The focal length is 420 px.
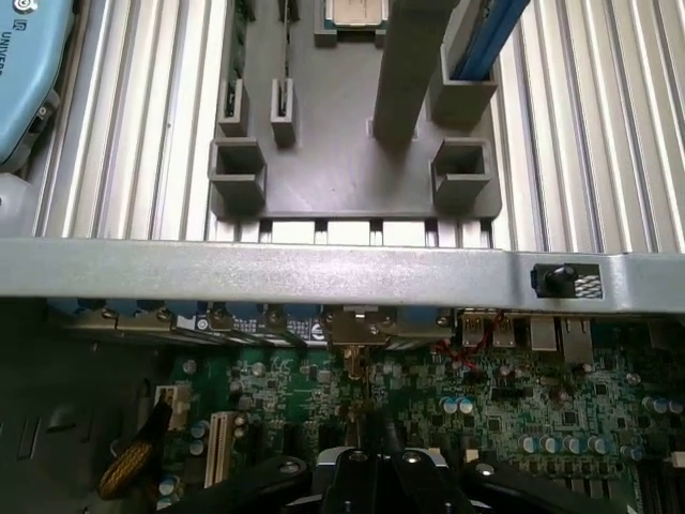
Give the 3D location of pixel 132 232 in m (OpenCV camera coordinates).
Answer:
(-0.147, -0.020, 0.293)

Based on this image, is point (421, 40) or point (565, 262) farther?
point (421, 40)

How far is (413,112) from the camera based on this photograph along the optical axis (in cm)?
28.4

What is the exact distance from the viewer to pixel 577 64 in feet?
1.127

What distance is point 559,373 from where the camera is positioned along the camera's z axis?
0.257 meters

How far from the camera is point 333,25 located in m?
0.327

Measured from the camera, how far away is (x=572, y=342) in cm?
23.2

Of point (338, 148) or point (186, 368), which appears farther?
point (338, 148)

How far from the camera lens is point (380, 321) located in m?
0.154

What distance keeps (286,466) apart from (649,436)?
0.821ft

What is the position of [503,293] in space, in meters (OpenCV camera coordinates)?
(0.044, 0.009, 0.114)

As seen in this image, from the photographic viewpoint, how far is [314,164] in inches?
12.18

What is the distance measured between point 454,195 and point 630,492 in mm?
205

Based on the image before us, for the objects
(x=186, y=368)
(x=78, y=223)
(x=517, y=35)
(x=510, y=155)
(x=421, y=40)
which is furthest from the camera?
(x=517, y=35)

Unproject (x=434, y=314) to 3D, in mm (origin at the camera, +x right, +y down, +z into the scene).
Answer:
(32, 18, 147)

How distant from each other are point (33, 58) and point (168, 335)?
0.253 meters

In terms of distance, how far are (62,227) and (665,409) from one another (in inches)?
15.89

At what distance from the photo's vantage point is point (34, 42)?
0.296 m

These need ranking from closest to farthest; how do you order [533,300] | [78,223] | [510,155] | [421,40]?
[533,300]
[421,40]
[78,223]
[510,155]

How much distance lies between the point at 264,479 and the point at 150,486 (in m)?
0.181

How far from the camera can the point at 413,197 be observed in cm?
30.5

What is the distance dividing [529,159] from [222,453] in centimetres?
29.3
